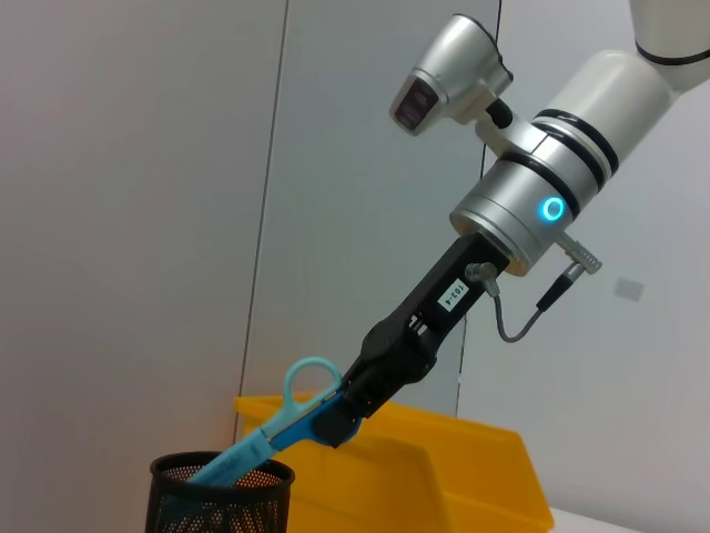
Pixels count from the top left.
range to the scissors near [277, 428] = 39.1 centimeters
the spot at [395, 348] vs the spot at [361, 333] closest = the spot at [395, 348]
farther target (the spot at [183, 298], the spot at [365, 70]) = the spot at [365, 70]
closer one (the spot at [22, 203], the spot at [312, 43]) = the spot at [22, 203]
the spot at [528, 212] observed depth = 38.8 centimeters
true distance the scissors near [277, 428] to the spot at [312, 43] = 38.3 centimeters
